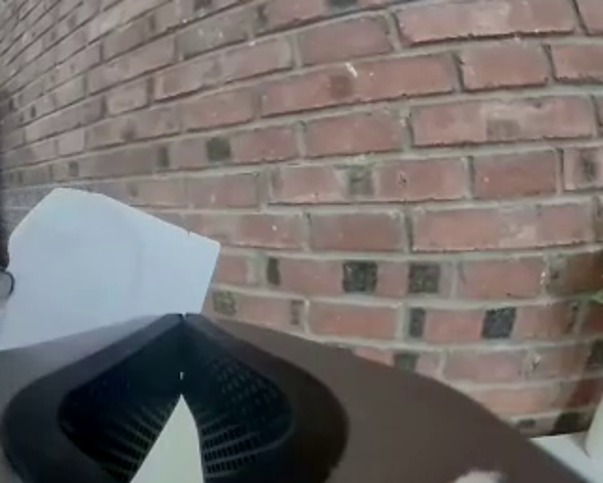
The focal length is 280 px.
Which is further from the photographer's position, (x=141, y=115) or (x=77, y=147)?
(x=77, y=147)

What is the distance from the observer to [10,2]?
0.375 meters

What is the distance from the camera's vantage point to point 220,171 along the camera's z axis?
1.265 feet

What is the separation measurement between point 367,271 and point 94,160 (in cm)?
51.3

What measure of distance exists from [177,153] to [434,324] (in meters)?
0.428

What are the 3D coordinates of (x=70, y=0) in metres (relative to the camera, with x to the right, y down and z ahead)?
(-0.483, -0.550, 0.349)

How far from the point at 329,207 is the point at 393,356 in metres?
0.216

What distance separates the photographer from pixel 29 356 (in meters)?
0.049

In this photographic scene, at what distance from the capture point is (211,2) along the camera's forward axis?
0.317 meters

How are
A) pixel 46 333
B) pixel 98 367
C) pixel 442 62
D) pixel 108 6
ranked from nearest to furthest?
pixel 98 367 → pixel 46 333 → pixel 442 62 → pixel 108 6

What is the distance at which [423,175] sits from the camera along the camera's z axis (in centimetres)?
33.8

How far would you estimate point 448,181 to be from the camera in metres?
0.334

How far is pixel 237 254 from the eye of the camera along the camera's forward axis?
41.2 centimetres

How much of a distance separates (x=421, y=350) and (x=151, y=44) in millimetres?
612

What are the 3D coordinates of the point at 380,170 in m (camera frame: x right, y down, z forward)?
(0.096, -0.081, 0.346)

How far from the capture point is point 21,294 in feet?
0.567

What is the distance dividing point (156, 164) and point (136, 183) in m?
0.061

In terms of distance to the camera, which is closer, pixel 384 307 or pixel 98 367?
pixel 98 367

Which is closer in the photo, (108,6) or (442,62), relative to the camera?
(442,62)

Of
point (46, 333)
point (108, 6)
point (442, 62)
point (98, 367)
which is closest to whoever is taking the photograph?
point (98, 367)

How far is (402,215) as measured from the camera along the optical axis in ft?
1.162

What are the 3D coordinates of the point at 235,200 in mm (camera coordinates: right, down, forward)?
(-90, -57, 391)

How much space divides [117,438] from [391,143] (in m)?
0.355
